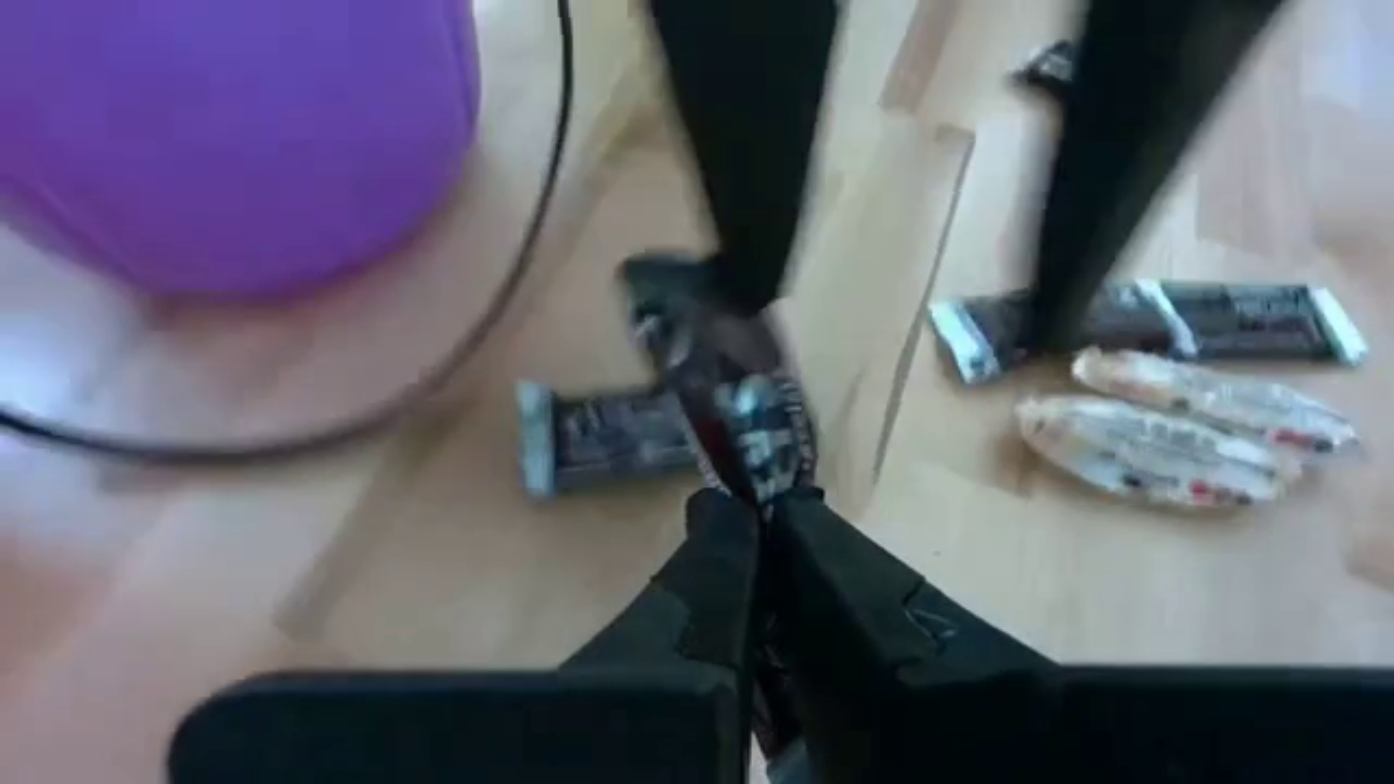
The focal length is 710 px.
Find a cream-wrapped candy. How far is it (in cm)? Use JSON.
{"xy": [1148, 456], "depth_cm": 19.9}
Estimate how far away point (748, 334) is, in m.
0.113
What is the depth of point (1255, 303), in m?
0.239
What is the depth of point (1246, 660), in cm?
18.3
